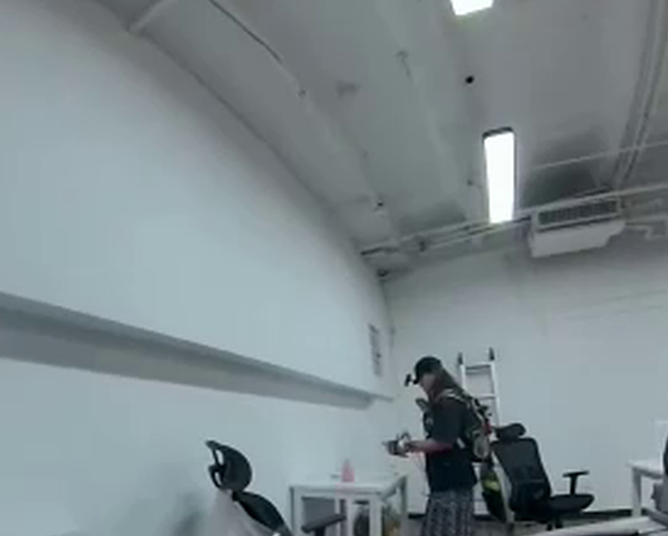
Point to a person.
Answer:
(444, 454)

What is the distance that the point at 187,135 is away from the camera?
6.039 ft

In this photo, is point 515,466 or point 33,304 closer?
point 33,304

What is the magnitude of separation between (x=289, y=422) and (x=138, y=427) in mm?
1237

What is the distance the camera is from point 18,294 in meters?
0.785

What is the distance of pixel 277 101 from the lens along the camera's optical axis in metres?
2.442

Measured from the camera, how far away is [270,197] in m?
2.539

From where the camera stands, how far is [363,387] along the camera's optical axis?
10.952ft

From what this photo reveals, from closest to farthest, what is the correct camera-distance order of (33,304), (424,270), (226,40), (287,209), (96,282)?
(33,304) < (96,282) < (226,40) < (287,209) < (424,270)

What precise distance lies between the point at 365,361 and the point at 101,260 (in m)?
2.876

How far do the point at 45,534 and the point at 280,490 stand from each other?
1495 millimetres

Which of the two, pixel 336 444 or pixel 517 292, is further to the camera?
pixel 517 292

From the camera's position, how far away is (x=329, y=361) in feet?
8.944

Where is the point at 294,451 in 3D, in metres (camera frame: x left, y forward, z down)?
(0.212, 2.216, 1.185)

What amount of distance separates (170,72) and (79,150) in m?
0.958

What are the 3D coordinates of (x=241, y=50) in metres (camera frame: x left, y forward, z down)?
(0.451, 2.053, -1.264)

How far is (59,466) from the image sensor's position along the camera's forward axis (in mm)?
824

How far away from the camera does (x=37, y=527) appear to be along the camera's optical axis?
0.669 metres
